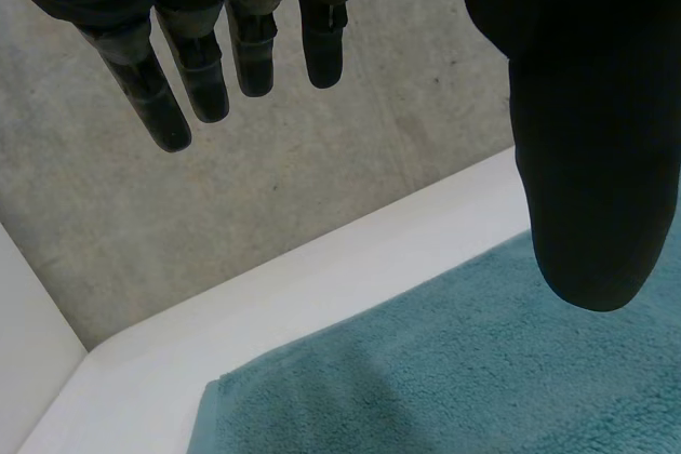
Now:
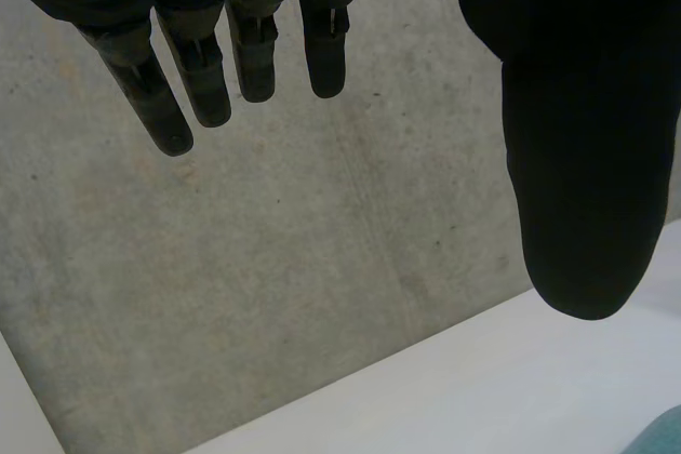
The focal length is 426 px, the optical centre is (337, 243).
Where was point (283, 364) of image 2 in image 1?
[275, 213]
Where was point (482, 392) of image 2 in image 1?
[485, 208]
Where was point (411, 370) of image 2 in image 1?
[410, 208]
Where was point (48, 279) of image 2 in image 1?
[10, 115]
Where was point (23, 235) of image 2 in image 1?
out of view
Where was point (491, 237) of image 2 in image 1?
[495, 74]
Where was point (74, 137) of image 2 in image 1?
out of view
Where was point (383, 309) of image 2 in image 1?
[378, 154]
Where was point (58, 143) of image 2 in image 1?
out of view
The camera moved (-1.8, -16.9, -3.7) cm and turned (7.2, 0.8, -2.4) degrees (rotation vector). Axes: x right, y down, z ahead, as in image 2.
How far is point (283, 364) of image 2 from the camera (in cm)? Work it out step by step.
Match in image 1: (275, 213)
Lens distortion: small
Without the rotation = (275, 213) rotated by (-7.2, -0.8, 2.4) degrees = (269, 264)
Parallax in y = 264 - 364 = -100 px
Pixels from centre = 264 - 243 = 21 px
Depth = (focal length * move down - pixels from centre * move ahead) / parallax = (426 * (-16.9) - 21 * (-3.7)) / (-100) = (-7199.4 - (-77.7)) / (-100) = -7121.7 / (-100) = 71.2 cm
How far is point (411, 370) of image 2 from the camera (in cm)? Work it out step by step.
Match in image 1: (410, 208)
Lens distortion: small
Without the rotation = (410, 208) rotated by (-7.2, -0.8, 2.4) degrees = (404, 265)
Parallax in y = 265 - 370 = -105 px
Pixels from centre = 265 - 243 = 22 px
Depth = (focal length * move down - pixels from centre * move ahead) / parallax = (426 * (-16.9) - 22 * (-3.7)) / (-105) = (-7199.4 - (-81.4)) / (-105) = -7118 / (-105) = 67.8 cm
